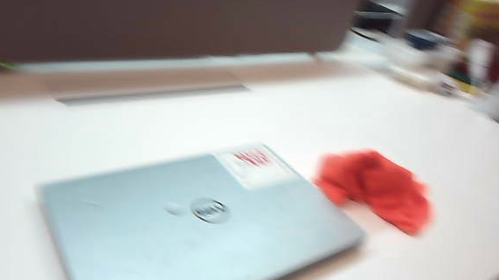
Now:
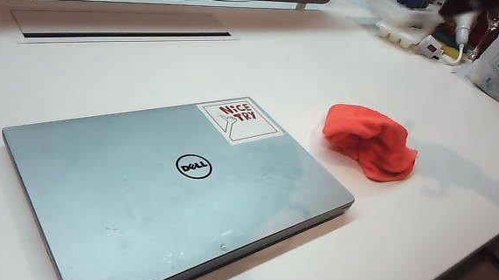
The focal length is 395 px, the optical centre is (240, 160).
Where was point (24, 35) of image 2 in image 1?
[59, 101]
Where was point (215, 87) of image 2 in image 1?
[231, 137]
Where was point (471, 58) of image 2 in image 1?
[487, 93]
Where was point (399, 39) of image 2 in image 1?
[412, 80]
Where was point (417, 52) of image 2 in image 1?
[431, 91]
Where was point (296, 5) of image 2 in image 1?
[309, 56]
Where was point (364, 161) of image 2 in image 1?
[378, 199]
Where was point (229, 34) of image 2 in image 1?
[245, 87]
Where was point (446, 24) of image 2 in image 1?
[458, 62]
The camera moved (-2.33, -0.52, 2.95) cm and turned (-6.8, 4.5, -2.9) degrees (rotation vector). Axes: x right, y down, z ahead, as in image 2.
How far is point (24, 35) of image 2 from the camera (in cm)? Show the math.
Same point in image 1: (59, 101)
Lens distortion: small
With the camera's turn undone = (59, 101) rotated by (6.8, -4.5, 2.9) degrees = (19, 38)
Disparity in x = 19 - 24 = -5 px, too small to triangulate
Depth by eye ≈ 59.3 cm
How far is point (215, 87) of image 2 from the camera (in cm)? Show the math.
Same point in image 1: (231, 137)
Lens distortion: small
With the camera's turn undone = (231, 137) rotated by (6.8, -4.5, 2.9) degrees = (202, 88)
Disparity in x = 202 - 215 = -13 px
Pixels from centre = 202 - 240 = -38 px
Depth = (focal length · move right - pixels from centre · move ahead) / disparity = (395 · (-2.33) - (-38) · 2.95) / (-13) = (-920.35 - (-112.1)) / (-13) = -808.25 / (-13) = 62.2 cm
